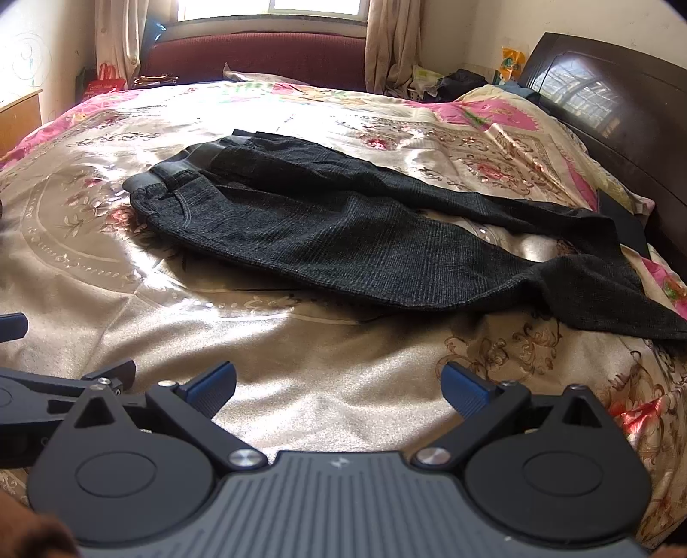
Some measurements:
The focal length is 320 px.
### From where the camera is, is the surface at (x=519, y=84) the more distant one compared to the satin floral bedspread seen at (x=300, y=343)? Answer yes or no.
yes

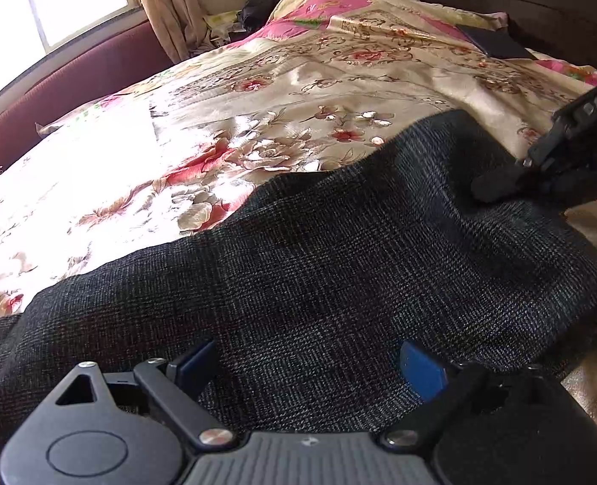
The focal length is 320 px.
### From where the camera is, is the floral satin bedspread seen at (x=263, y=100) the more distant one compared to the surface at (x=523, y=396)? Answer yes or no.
yes

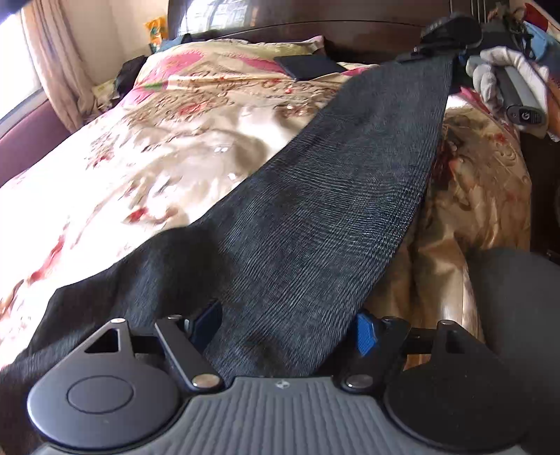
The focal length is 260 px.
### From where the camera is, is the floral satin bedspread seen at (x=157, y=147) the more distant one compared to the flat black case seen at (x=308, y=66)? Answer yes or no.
no

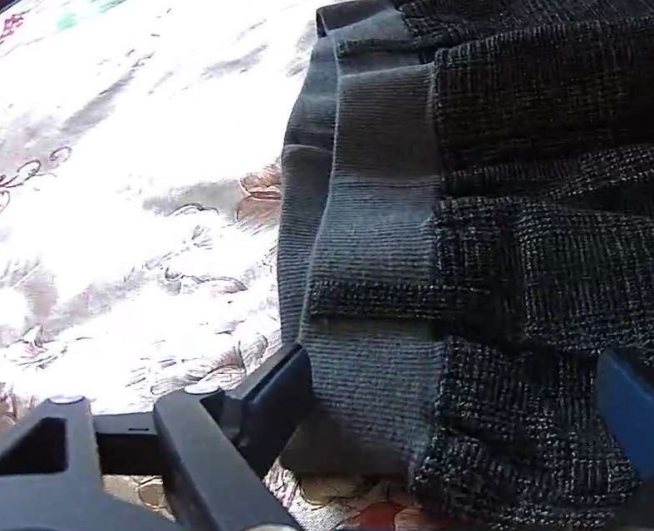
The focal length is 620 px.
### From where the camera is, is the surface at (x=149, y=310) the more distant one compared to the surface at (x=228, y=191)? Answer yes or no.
no

